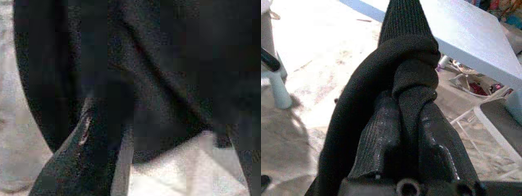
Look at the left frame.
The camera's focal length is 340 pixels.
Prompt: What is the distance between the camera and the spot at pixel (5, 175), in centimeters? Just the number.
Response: 96.5

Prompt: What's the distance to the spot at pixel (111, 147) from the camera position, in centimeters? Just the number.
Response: 6.8

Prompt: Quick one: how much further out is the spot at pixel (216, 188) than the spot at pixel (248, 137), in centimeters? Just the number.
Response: 75.9

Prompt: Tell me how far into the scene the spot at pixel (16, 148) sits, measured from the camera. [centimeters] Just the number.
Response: 101.4

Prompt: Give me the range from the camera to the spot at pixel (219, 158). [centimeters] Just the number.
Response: 88.3

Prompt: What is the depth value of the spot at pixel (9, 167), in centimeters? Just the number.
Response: 97.7

